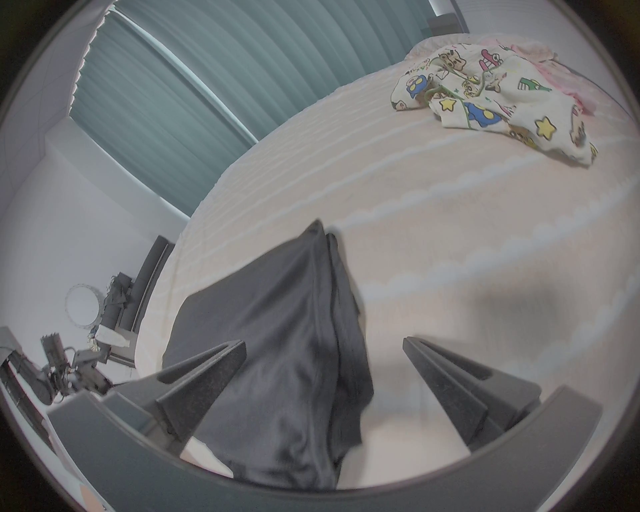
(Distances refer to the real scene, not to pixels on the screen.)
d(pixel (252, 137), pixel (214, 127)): 388 mm.
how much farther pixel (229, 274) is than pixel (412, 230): 125 mm.
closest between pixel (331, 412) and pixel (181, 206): Pixel (331, 412).
